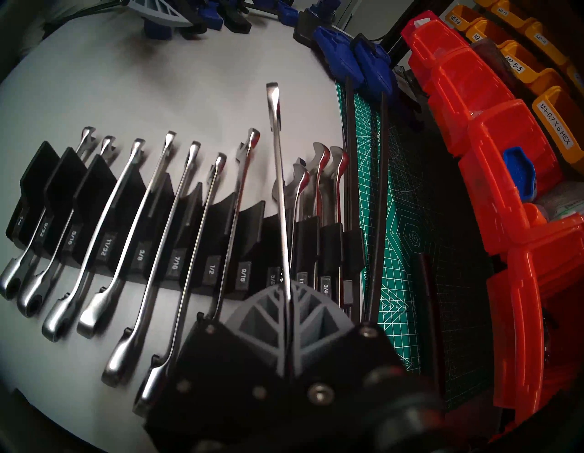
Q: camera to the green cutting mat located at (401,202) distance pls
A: 0.259 m.
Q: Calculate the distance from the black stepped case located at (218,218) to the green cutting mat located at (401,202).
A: 0.218 m.
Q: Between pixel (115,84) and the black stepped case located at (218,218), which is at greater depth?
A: Pixel (115,84).
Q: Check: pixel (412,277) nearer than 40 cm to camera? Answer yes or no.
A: Yes.
